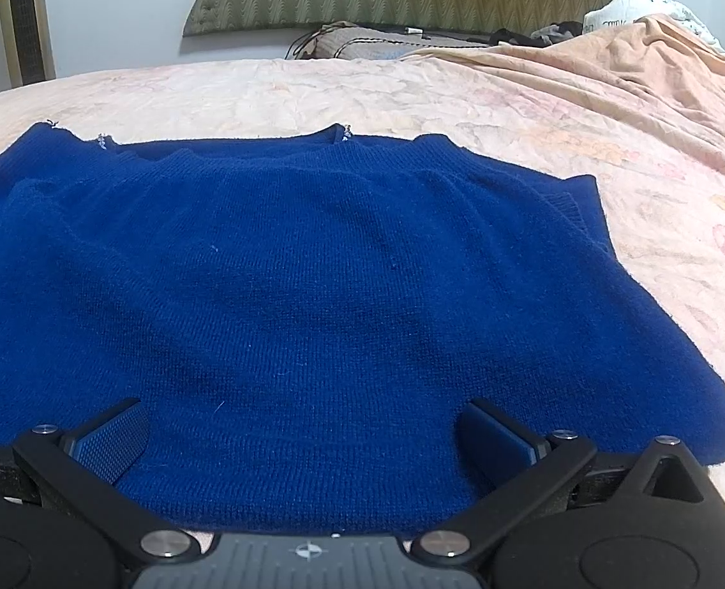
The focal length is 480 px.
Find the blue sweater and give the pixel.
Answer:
[249, 281]

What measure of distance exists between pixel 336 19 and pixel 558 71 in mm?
974

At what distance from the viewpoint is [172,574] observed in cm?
4.8

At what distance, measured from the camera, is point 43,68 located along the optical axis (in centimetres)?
94.7

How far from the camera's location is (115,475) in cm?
9.8

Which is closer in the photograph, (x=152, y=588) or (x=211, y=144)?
(x=152, y=588)

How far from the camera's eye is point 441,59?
64.1 centimetres

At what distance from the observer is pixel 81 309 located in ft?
0.499

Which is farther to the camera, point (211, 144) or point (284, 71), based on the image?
point (284, 71)

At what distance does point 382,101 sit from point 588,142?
20.1 cm

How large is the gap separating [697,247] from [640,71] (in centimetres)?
48.2

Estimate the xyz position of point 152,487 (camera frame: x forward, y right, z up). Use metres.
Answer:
(0.112, -0.056, -0.053)

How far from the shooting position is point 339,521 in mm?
110

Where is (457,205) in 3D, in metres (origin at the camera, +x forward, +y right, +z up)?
(0.216, 0.045, 0.041)

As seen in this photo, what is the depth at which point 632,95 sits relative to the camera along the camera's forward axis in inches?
18.57

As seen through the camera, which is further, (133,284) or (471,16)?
(471,16)

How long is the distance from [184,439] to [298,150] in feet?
0.741

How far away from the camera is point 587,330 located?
15.5 cm
